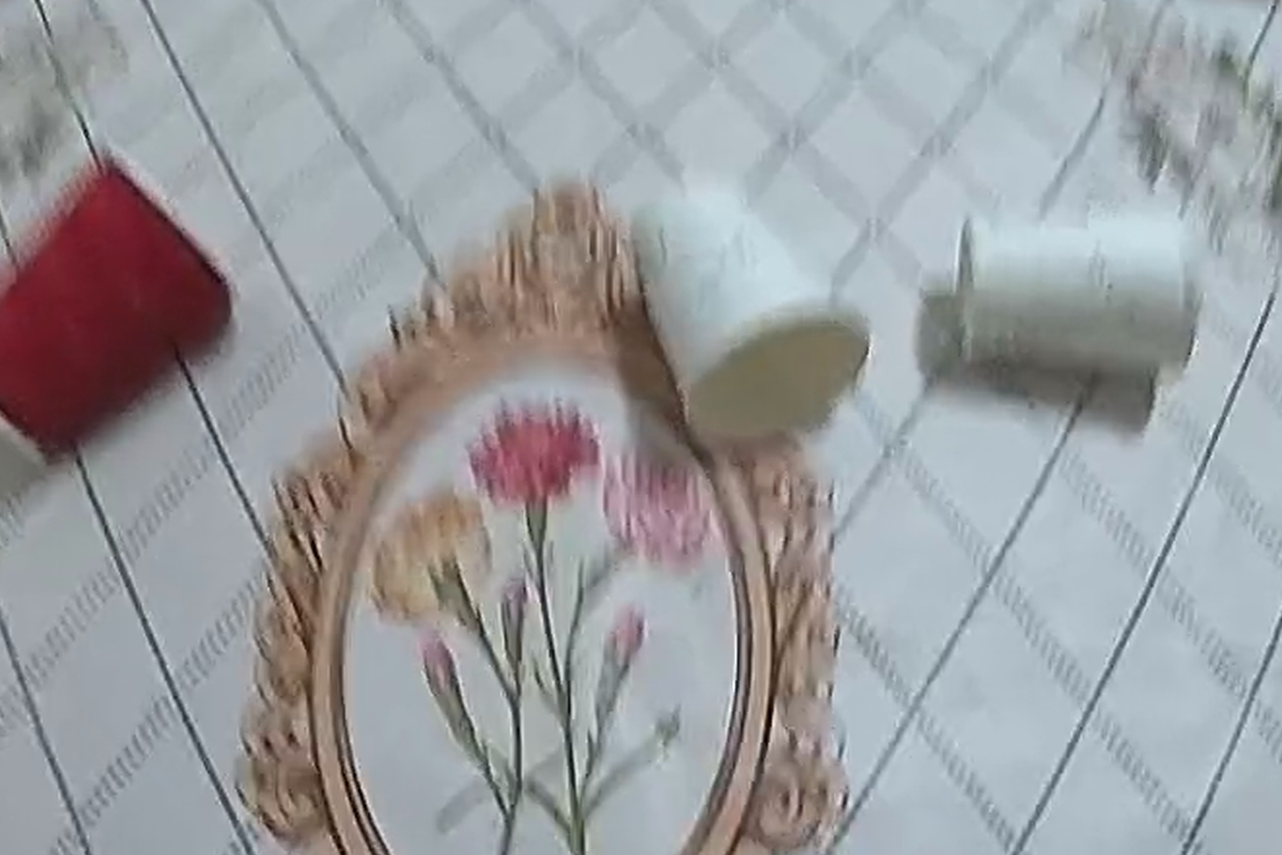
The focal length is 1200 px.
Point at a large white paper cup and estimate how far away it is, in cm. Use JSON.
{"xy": [759, 346], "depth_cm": 42.1}
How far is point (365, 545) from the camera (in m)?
0.455
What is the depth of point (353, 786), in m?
0.417
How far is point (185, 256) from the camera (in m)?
0.433
